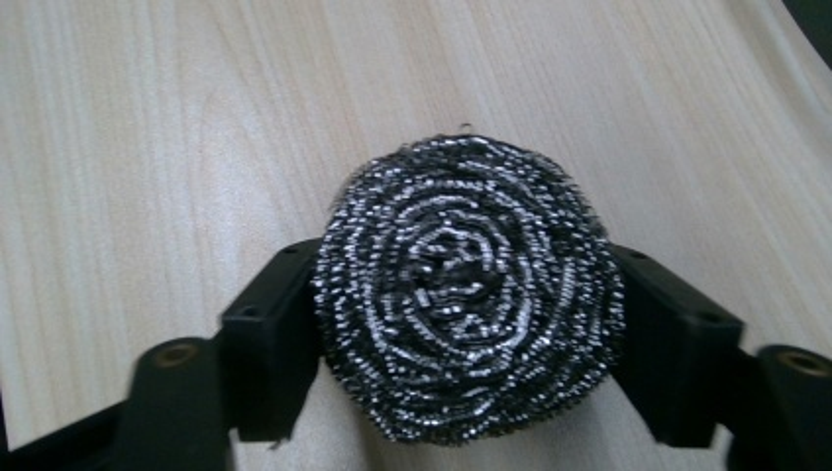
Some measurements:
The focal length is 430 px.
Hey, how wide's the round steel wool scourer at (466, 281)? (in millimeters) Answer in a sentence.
For the round steel wool scourer at (466, 281), the width is 51 mm.
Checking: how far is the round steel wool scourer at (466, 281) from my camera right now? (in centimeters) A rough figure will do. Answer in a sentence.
In this image, the depth of the round steel wool scourer at (466, 281) is roughly 7 cm.
